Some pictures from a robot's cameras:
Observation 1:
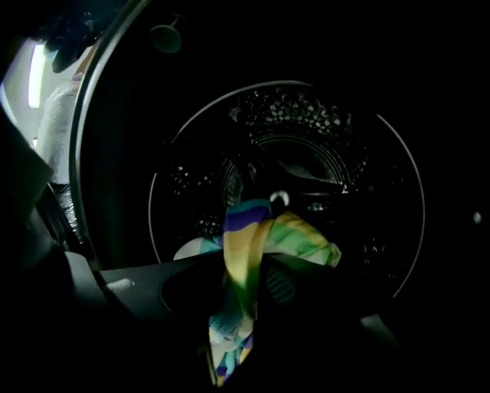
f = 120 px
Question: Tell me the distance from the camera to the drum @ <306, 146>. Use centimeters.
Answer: 35.6

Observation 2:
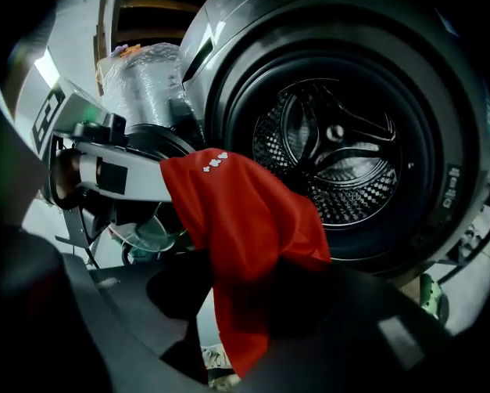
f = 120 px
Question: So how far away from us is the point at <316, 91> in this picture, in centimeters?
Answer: 33.0

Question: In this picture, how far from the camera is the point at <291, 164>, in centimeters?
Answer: 60.6

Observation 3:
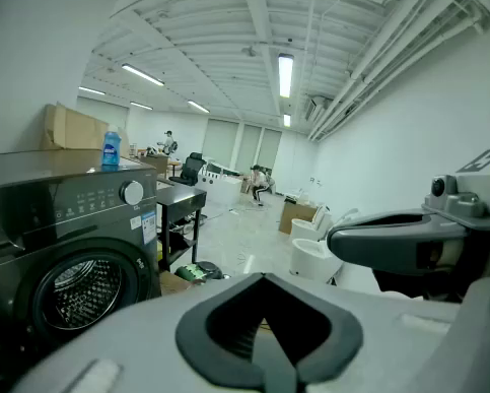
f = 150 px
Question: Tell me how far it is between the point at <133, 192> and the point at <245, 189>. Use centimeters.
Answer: 415.4

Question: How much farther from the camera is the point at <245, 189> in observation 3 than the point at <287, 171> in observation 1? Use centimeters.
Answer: 411.4

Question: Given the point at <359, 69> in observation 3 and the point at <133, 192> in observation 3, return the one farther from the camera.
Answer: point at <359, 69> in observation 3

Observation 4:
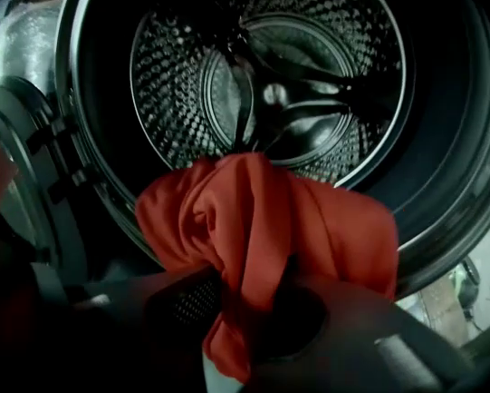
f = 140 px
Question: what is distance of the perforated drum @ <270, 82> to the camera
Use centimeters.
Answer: 36.1

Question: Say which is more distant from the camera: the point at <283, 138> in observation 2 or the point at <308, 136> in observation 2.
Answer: point at <283, 138> in observation 2

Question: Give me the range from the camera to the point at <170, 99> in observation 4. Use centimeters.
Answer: 30.3

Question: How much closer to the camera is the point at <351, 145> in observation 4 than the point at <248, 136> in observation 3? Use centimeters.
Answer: 422.9

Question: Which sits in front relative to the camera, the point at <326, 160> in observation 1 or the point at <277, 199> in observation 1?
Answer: point at <326, 160> in observation 1

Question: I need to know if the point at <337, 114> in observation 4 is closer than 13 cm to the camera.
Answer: no

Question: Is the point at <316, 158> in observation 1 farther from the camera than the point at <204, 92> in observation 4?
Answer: no

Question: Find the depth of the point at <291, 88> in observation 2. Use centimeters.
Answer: 36.0

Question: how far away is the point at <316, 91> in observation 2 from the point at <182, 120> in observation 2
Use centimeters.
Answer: 52.4

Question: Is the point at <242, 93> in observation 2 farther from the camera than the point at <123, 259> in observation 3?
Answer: no

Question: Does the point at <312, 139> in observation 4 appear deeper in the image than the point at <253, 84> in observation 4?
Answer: yes

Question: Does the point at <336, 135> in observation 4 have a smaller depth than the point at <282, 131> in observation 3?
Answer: yes

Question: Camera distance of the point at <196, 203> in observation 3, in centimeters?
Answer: 119.6

